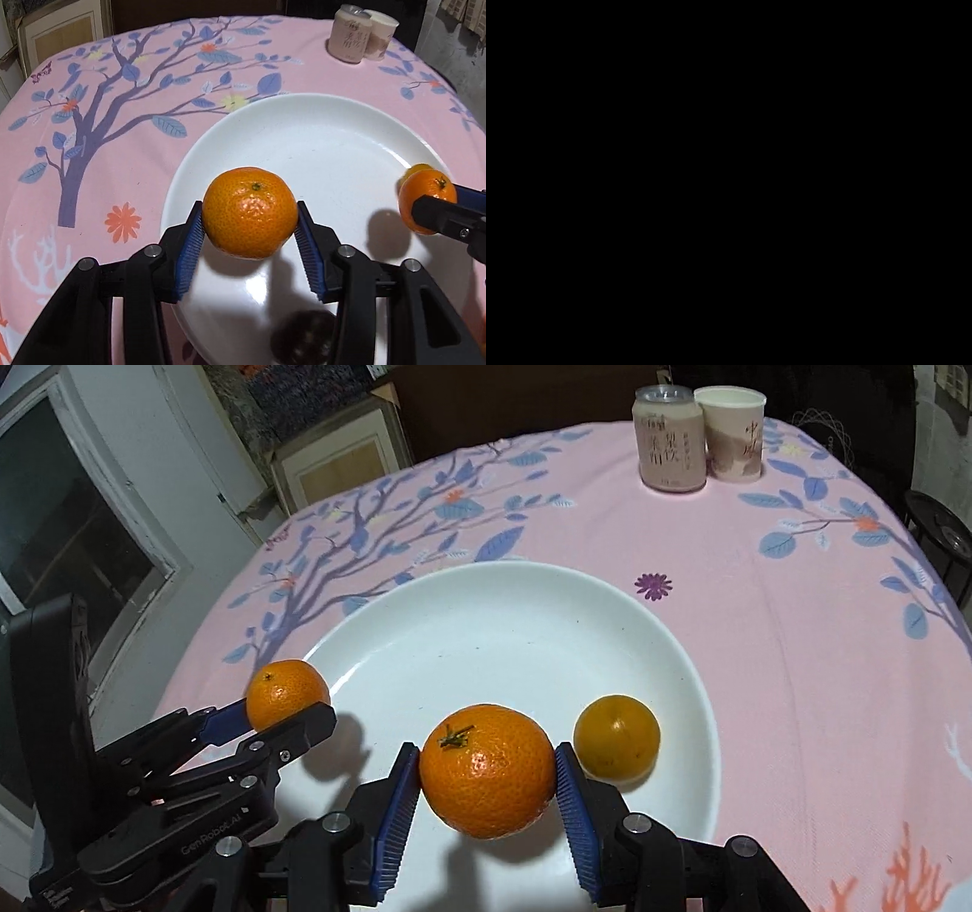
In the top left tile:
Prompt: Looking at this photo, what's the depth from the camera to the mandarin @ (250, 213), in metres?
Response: 0.095

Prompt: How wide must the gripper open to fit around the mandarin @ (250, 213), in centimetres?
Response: 4.5

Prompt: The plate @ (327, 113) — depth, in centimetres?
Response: 21.7

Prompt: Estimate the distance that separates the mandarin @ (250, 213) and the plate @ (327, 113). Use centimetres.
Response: 15.7

